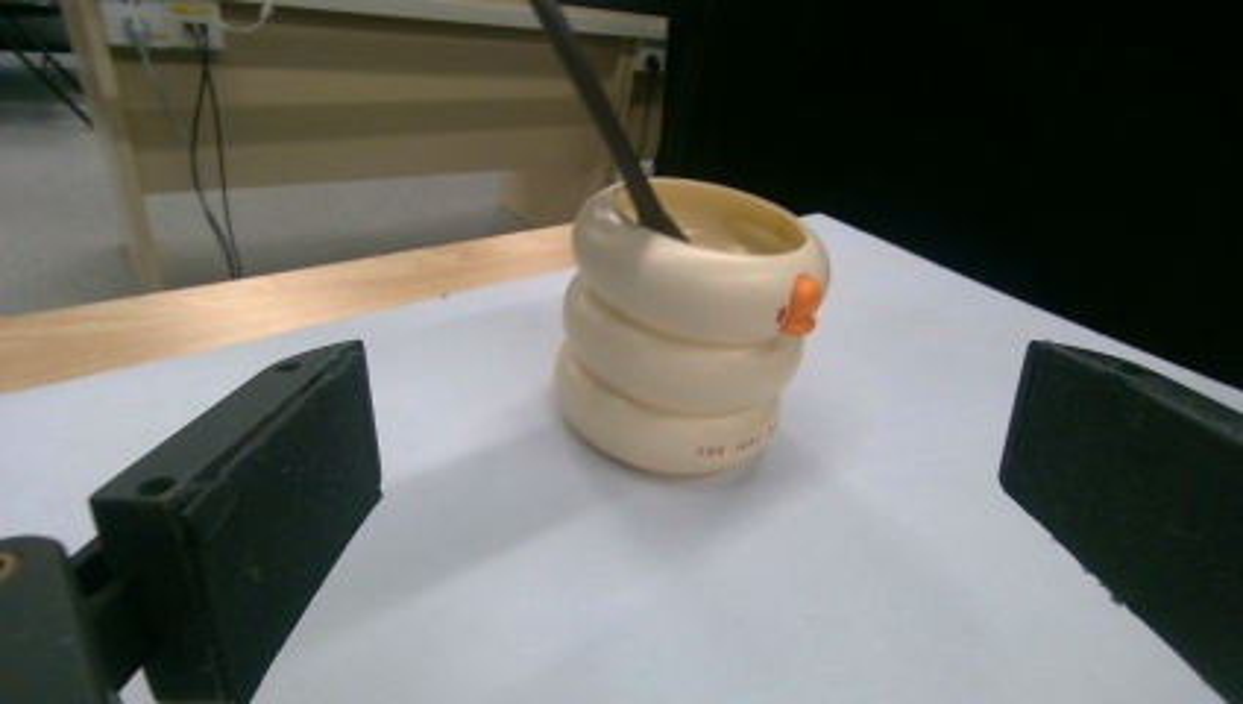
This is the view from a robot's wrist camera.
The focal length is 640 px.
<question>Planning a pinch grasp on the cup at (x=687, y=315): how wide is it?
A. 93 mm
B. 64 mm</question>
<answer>A</answer>
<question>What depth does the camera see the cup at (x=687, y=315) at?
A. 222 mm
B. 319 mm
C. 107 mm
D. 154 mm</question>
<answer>A</answer>
